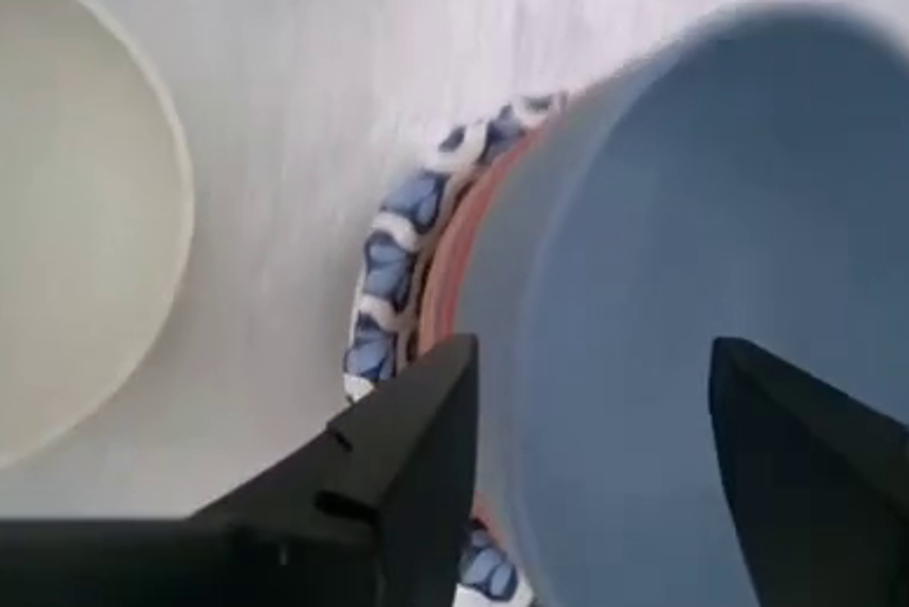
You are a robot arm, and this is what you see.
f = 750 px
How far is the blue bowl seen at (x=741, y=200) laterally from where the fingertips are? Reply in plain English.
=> The side-to-side move that centers the gripper on the blue bowl seen at (x=741, y=200) is 2.3in to the right.
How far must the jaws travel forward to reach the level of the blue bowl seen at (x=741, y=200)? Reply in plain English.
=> Along where the gripper points, the separation between its tips and the blue bowl seen at (x=741, y=200) is 4.8in.
